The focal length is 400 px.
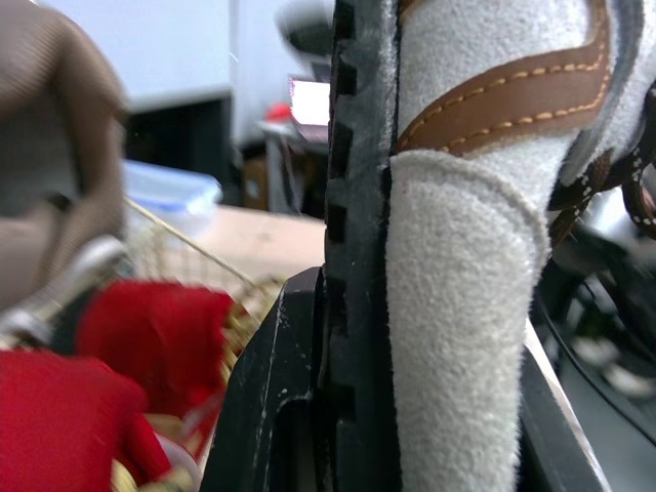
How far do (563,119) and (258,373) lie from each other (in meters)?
0.056

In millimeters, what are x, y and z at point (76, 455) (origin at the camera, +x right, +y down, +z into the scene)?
(-50, 42, 78)

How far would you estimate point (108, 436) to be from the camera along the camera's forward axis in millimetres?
86

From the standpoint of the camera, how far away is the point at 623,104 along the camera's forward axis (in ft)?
0.213

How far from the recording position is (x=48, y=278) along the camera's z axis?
145 millimetres

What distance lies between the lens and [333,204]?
6.1 centimetres

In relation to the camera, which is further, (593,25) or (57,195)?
(57,195)

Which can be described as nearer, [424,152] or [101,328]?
[424,152]

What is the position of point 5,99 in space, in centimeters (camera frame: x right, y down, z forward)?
(-9.8, -4.3, 12.0)

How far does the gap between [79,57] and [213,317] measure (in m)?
0.102

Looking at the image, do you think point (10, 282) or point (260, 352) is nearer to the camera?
point (260, 352)

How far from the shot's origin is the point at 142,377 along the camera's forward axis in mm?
152

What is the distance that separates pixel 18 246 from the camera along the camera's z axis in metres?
0.132

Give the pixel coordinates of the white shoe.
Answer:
[461, 309]

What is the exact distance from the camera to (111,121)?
5.84 inches

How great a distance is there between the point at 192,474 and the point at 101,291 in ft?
0.281

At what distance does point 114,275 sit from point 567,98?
7.07 inches

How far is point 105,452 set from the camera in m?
0.083
